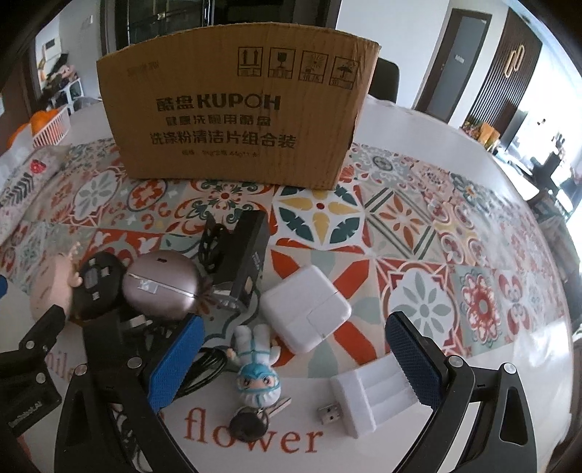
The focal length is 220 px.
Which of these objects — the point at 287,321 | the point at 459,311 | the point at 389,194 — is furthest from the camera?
the point at 389,194

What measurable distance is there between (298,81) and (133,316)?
192 mm

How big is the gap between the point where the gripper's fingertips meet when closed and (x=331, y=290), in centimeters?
2.4

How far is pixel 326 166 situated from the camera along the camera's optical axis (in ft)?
0.608

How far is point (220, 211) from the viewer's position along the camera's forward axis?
0.621 feet

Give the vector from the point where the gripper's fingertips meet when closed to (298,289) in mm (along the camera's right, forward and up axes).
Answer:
(1, 1, 14)

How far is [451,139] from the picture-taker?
1.341 ft

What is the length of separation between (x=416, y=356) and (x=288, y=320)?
0.070 meters

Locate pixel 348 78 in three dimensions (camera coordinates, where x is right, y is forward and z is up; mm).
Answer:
(36, 114, 115)

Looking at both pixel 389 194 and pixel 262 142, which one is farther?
pixel 389 194

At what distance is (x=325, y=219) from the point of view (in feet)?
0.653

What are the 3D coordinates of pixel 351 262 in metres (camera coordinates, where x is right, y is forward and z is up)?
(0.046, 0.178, -0.010)

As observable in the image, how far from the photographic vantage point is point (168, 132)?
14.9cm

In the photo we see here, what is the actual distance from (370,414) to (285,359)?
0.067m

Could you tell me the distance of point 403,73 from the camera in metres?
0.912

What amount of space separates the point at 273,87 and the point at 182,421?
23.1 centimetres

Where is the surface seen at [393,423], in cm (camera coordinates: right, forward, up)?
(7.0, 11.2, -12.3)

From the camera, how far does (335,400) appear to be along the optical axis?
0.397 feet

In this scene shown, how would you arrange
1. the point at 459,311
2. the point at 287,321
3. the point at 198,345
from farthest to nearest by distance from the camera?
the point at 459,311 > the point at 287,321 > the point at 198,345

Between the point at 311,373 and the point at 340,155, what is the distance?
168mm

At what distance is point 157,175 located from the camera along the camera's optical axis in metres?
0.192

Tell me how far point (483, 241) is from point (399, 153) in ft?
0.588

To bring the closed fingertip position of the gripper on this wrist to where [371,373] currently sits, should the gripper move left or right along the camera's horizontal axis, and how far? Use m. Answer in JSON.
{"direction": "right", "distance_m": 0.049}

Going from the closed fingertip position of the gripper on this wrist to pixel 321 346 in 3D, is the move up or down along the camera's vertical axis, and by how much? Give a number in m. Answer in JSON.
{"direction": "down", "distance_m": 0.028}

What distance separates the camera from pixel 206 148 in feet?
0.555
